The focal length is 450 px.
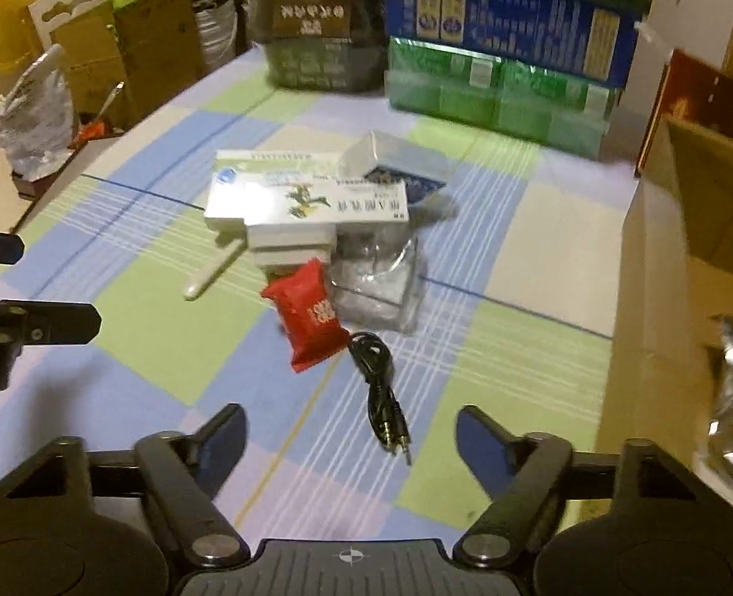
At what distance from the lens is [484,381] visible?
0.303 m

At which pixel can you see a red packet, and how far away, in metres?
[312,321], 0.304 metres

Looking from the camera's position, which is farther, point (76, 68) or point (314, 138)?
point (76, 68)

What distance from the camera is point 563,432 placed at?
275mm

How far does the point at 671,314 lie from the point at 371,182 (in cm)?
24.1

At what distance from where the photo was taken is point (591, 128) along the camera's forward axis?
1.462ft

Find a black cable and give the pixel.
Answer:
(380, 376)

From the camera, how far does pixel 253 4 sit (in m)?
0.504

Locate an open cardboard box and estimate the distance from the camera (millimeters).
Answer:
(648, 309), 242 millimeters

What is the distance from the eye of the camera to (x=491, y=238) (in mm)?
394

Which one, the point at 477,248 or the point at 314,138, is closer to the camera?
the point at 477,248

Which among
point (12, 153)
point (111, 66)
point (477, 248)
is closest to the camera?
point (477, 248)

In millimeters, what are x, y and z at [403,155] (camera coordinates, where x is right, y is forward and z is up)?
(30, 356, 114)

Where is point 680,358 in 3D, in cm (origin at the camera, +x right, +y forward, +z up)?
(13.6, 16.5, -2.5)

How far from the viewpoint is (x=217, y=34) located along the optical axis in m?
1.344

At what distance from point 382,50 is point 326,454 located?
18.99 inches

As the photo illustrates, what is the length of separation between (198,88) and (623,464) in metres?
0.711

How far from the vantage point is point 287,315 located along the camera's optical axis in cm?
30.3

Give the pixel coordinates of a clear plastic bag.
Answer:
(383,284)

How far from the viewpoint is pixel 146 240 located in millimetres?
402

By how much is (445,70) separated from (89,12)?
49.45 inches
